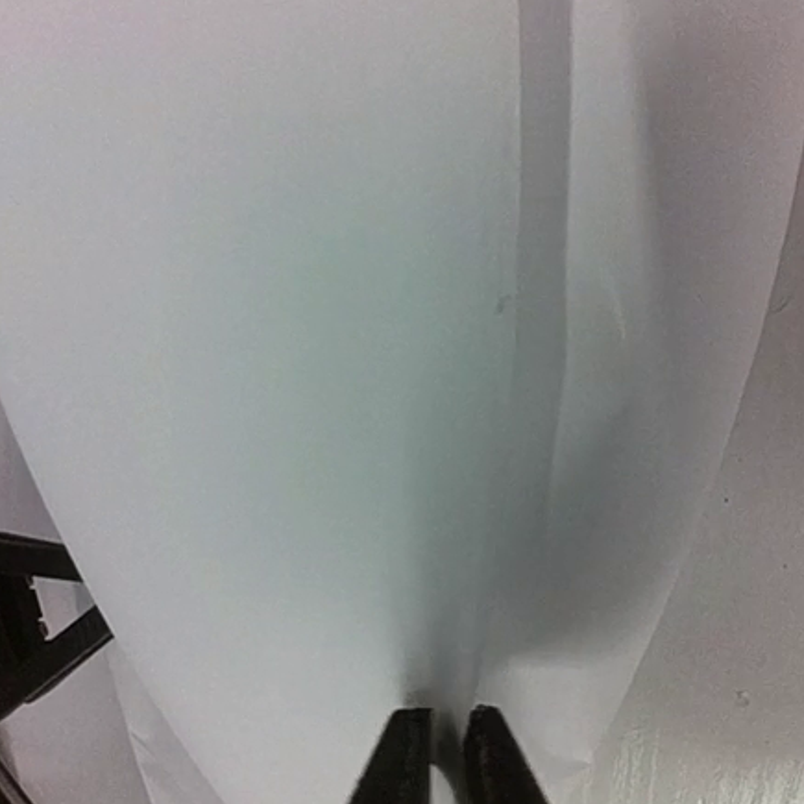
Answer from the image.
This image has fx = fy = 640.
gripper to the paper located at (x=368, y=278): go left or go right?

left

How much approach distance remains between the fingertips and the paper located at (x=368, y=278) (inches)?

approximately 3 inches

